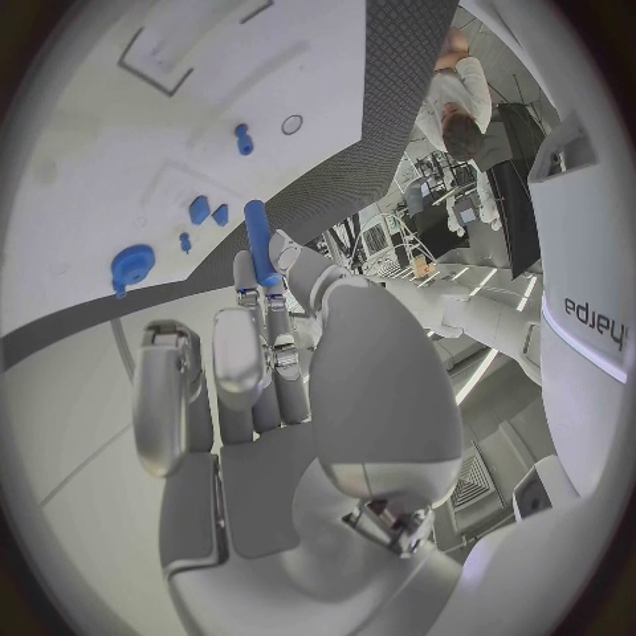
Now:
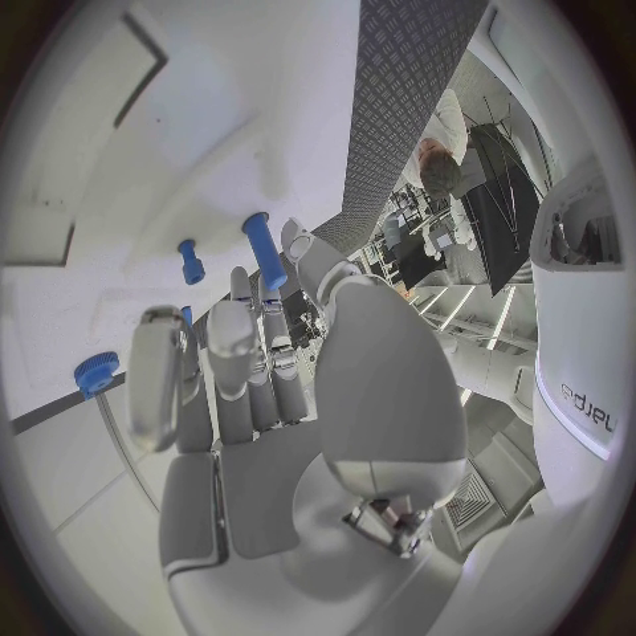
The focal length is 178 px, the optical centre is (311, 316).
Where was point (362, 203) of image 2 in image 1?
[380, 137]
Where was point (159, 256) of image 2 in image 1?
[219, 132]
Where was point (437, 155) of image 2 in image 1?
[459, 118]
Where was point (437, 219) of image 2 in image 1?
[463, 193]
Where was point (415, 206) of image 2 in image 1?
[440, 176]
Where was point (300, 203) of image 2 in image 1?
[326, 118]
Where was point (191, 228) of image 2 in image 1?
[247, 114]
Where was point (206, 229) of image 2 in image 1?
[256, 119]
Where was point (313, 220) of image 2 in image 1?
[336, 141]
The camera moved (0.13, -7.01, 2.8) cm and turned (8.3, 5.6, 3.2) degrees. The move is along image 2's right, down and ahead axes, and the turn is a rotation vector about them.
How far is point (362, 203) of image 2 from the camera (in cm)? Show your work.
In image 1: (380, 137)
Lens distortion: too large to triangulate
Depth ≈ 22.9 cm
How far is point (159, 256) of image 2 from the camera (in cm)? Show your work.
In image 1: (219, 132)
Lens distortion: too large to triangulate
Depth ≈ 8.4 cm
